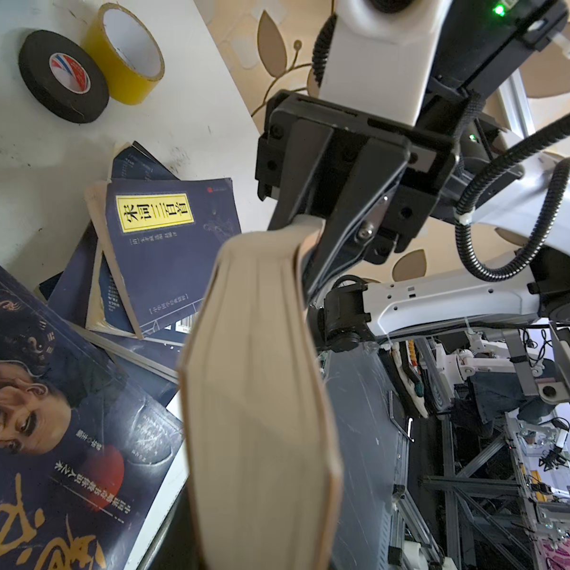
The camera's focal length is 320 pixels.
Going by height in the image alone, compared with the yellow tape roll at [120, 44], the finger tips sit lower.
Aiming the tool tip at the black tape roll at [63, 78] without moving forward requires 192 millimetres to the left and 119 millimetres up.
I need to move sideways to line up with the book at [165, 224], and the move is 79 millimetres to the left.
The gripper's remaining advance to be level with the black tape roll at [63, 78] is 333 millimetres.
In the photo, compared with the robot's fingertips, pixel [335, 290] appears higher.
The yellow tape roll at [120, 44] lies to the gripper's left.
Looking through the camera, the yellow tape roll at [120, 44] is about 372 millimetres away.
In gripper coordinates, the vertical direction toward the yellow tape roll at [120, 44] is up.
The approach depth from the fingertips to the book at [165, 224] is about 248 millimetres.
